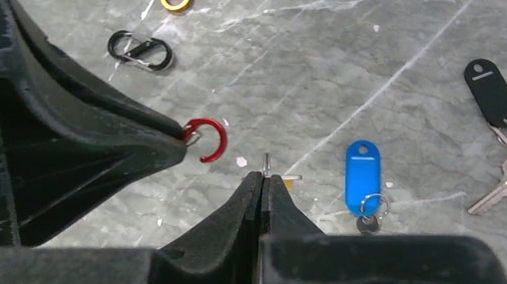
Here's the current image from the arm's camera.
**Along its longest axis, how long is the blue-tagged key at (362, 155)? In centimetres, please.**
My estimate is 5 centimetres.

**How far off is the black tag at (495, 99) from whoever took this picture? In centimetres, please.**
Close to 25 centimetres.

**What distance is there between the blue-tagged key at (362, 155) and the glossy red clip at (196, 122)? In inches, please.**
Close to 5 inches.

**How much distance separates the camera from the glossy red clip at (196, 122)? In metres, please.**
I'd estimate 0.19 metres.

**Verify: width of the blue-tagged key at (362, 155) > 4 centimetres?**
No.

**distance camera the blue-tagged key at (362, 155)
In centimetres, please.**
Approximately 25 centimetres.

